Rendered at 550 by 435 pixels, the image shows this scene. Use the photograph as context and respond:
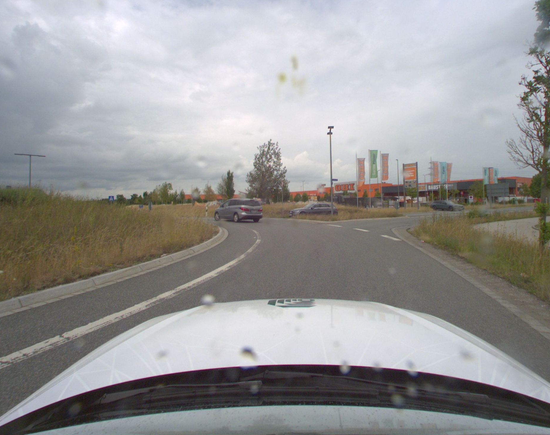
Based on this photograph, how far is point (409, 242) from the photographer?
9.75 metres

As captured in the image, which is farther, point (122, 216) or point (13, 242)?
point (122, 216)

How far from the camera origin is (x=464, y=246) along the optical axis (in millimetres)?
7790

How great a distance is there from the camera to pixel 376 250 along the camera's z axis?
8.34 m

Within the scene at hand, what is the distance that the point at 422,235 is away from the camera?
10445 millimetres

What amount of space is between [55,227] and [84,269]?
3.93 m

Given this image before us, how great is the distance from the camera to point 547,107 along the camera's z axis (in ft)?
18.9

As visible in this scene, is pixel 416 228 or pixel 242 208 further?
pixel 242 208

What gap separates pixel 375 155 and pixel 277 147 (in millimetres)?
15387

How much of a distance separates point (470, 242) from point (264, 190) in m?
37.6

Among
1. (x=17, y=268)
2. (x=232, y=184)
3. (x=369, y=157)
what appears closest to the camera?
(x=17, y=268)

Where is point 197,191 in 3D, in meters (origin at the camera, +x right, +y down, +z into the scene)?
(-18.81, -6.33, 70.28)

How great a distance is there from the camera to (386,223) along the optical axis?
64.8ft

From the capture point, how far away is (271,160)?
45048mm

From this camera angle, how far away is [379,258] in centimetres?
722

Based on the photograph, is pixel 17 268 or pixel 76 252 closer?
pixel 17 268

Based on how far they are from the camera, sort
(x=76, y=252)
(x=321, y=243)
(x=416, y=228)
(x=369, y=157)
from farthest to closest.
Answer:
1. (x=369, y=157)
2. (x=416, y=228)
3. (x=321, y=243)
4. (x=76, y=252)

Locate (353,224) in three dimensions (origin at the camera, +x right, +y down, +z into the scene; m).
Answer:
(5.05, 0.40, 18.43)

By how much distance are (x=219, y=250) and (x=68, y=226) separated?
4613 mm

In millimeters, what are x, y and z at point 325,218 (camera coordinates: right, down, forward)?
(3656, 43, 20592)

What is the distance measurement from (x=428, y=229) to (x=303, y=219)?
11.3 meters

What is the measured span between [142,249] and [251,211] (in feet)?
36.9

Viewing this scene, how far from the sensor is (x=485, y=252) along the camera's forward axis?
22.1 feet
